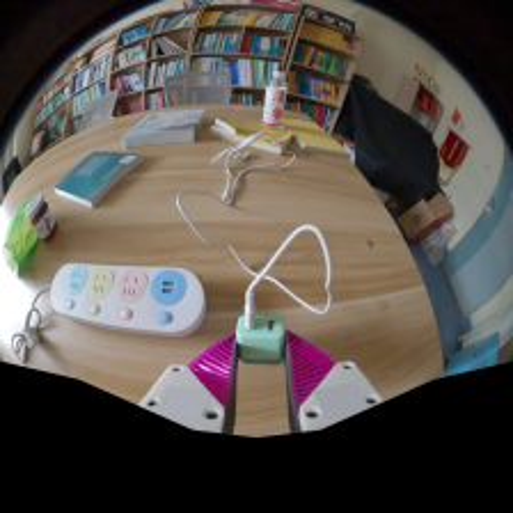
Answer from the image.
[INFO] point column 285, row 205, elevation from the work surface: 0.000 m
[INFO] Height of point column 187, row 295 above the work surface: 0.032 m
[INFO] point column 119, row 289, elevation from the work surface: 0.032 m
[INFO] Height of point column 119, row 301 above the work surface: 0.032 m
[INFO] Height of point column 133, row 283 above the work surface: 0.033 m
